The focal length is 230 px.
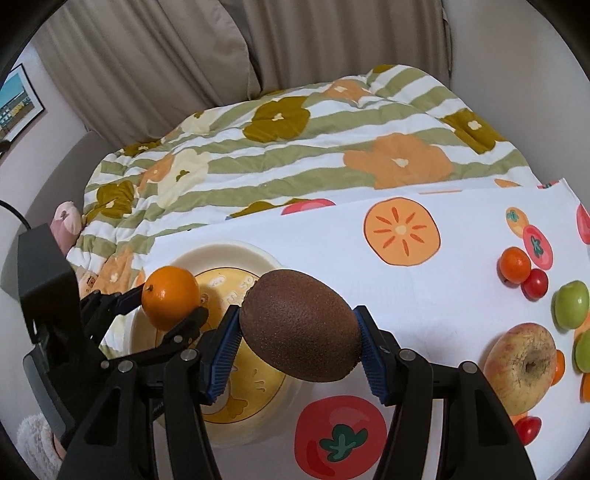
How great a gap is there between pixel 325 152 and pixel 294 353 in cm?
59.1

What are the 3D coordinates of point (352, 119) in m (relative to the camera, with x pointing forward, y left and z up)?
(0.579, -0.170, 0.398)

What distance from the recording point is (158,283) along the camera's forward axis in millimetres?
167

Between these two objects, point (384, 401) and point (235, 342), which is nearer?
point (384, 401)

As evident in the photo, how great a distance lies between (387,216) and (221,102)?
110.8 centimetres

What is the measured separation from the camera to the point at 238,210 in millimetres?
580

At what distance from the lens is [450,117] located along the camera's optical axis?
1.823 ft

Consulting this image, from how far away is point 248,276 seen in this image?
22.1 centimetres

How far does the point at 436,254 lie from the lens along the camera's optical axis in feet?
0.630

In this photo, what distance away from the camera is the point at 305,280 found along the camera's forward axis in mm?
108

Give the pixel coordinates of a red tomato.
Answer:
(535,283)

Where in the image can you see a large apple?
(520, 366)

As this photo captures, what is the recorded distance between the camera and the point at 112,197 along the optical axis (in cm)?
73.8

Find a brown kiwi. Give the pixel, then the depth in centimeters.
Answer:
[301,325], 8.9 centimeters

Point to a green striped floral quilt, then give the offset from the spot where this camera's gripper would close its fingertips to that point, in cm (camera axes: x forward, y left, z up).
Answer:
(295, 147), offset (49.2, 0.1, 34.6)

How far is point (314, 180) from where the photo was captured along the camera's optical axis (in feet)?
1.741

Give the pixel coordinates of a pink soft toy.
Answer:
[66,221]

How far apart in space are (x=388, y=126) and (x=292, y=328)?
2.198ft

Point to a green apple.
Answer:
(572, 305)

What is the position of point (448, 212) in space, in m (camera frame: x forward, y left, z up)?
(0.210, -0.173, 0.046)

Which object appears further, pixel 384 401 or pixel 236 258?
pixel 236 258

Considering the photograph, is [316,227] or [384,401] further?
[316,227]

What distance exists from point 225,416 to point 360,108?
829mm
